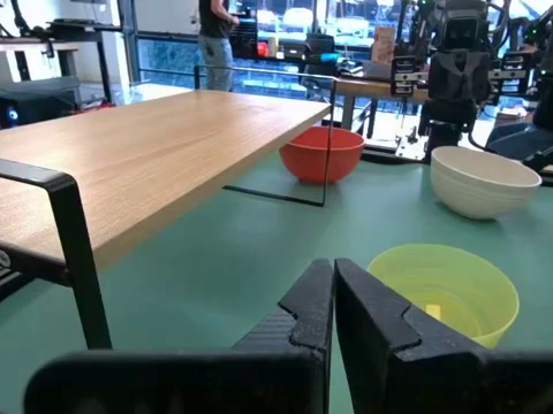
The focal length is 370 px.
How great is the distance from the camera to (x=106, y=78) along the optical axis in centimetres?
326.2

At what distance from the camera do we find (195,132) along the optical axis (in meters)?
0.338

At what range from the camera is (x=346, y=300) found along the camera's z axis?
86 mm

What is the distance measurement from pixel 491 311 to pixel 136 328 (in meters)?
0.307

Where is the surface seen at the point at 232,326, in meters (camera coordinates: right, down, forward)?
(-0.039, 0.106, 0.335)

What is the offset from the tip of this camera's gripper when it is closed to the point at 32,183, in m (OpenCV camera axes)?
(-0.098, -0.028, 0.021)

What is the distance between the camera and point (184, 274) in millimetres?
401

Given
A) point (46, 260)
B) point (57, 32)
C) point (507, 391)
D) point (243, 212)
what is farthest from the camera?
point (57, 32)

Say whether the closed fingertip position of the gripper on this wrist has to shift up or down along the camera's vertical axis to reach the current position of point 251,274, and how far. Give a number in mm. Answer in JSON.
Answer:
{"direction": "down", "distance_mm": 52}

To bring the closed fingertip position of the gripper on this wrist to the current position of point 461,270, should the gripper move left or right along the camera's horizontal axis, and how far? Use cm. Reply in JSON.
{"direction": "right", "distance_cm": 15.8}

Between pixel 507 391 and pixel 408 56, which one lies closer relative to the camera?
pixel 507 391

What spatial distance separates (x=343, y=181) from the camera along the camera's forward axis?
65.8cm

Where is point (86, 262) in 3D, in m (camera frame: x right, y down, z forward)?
(-0.073, 0.022, 0.147)

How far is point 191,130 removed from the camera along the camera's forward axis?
34.1 centimetres

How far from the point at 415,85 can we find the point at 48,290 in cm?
54.0

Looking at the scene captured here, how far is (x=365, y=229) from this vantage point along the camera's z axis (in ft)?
1.635

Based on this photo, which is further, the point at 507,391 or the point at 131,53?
the point at 131,53

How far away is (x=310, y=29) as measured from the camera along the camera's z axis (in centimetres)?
329.0

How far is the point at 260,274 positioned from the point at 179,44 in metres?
3.469

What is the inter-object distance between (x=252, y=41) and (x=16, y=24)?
1801mm

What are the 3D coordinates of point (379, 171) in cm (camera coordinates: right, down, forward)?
(20.0, -6.8, 71.1)

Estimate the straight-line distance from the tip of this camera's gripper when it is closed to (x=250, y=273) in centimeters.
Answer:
30.5

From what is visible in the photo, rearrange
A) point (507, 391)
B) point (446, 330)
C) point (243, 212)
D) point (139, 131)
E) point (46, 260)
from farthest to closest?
point (243, 212) > point (139, 131) > point (46, 260) > point (446, 330) > point (507, 391)

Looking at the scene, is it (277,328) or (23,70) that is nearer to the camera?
(277,328)

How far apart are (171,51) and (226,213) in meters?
3.348

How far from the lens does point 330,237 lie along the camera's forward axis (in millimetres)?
476

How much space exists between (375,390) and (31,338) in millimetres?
341
